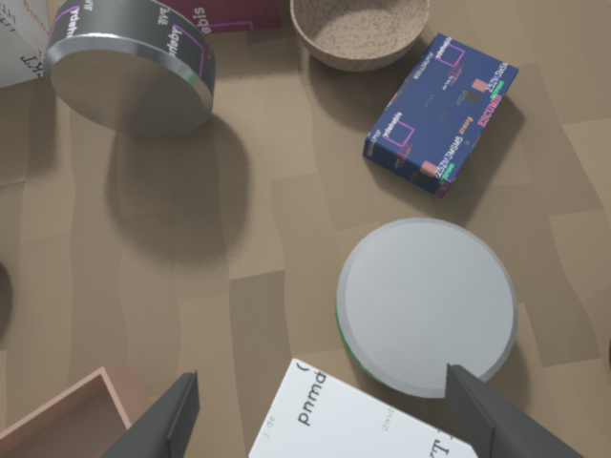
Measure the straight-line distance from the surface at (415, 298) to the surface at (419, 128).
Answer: Roughly 10.1 cm
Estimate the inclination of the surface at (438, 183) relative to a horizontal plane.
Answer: Roughly 89 deg
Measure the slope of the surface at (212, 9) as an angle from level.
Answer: Roughly 90 deg
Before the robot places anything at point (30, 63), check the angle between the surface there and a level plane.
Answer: Roughly 90 deg
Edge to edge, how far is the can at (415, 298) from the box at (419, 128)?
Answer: Roughly 2.6 cm
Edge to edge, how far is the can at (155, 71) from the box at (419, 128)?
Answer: Roughly 8.9 cm
